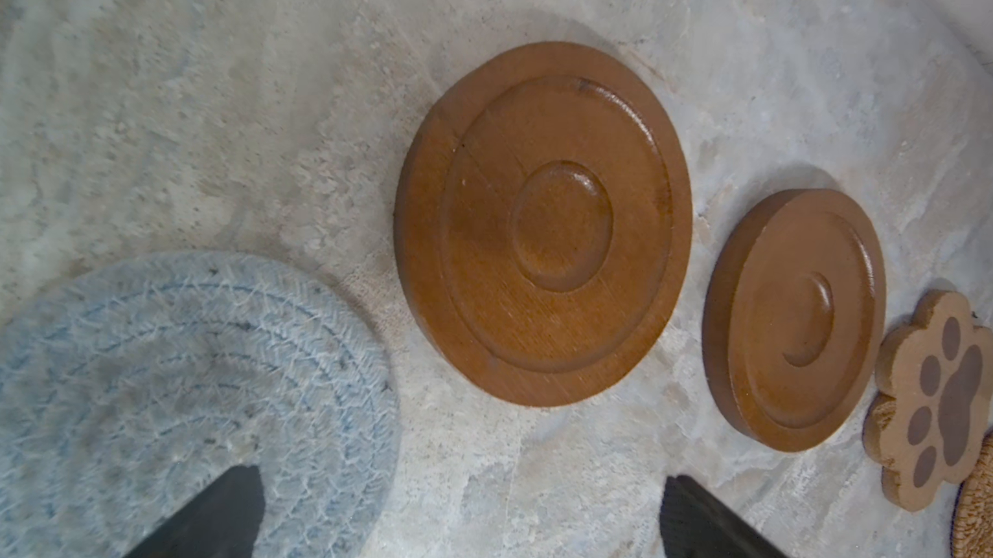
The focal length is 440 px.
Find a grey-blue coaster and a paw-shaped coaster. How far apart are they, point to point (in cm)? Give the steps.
Grey-blue coaster: pixel (192, 364), depth ≈ 11.5 cm
Paw-shaped coaster: pixel (926, 423), depth ≈ 24.8 cm
Difference across the image ≈ 34.2 cm
Depth difference = 24.8 - 11.5 = 13.3 cm
Straight-line distance = √(difference across the image² + depth difference²) = √(34.2² + 13.3²) = 36.7 cm
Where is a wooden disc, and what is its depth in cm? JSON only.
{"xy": [542, 212], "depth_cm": 14.3}
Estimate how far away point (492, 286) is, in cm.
13.7
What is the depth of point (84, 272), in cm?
10.6
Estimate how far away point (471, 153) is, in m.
0.13
